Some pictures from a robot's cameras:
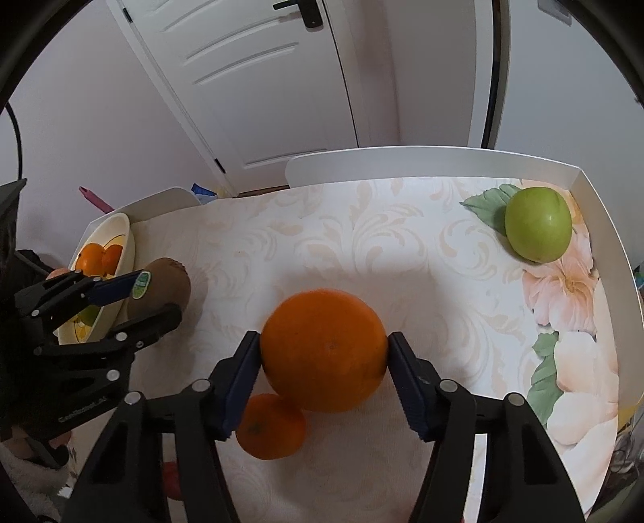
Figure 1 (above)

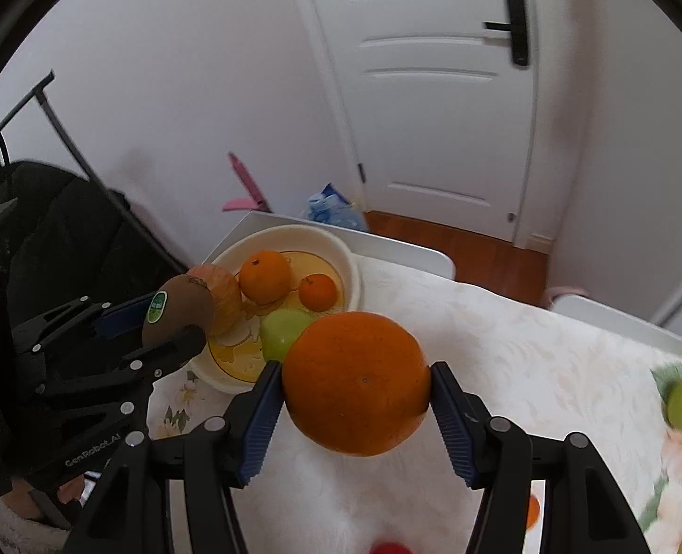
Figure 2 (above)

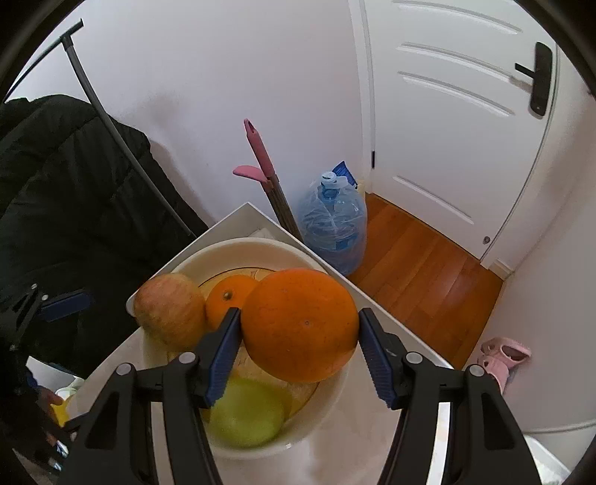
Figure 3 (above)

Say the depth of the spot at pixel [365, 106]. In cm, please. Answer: The depth is 86.2 centimetres.
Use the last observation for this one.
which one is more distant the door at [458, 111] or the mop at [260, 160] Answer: Probably the door.
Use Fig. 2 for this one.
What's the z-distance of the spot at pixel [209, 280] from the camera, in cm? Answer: About 24.6 centimetres.
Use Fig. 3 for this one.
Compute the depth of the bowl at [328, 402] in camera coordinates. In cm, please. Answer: It's about 12.9 centimetres away.
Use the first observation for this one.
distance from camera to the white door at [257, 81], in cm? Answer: I'd estimate 74.6 centimetres.
